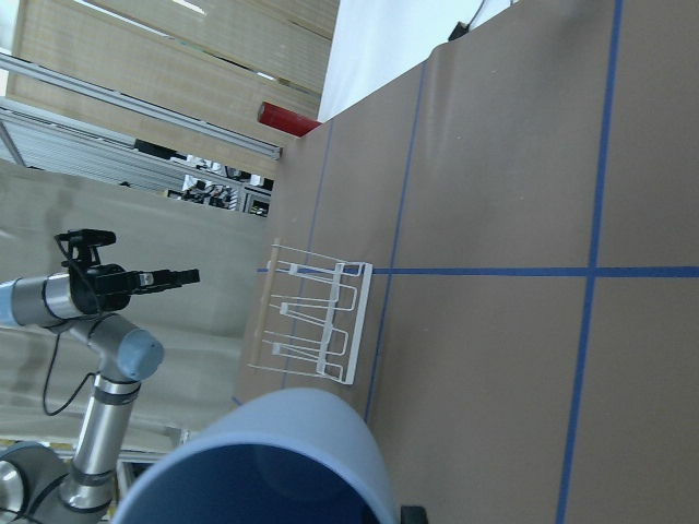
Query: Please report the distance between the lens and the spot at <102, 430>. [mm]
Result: 796 millimeters
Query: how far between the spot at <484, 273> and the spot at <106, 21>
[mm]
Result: 1678 millimeters
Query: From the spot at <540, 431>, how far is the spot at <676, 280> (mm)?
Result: 210 millimeters
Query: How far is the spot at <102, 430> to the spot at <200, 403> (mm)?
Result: 1295 millimeters
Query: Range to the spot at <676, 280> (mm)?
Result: 448 millimeters
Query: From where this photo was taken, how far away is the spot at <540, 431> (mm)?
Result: 541 millimeters
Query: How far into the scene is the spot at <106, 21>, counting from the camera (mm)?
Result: 1718 millimeters
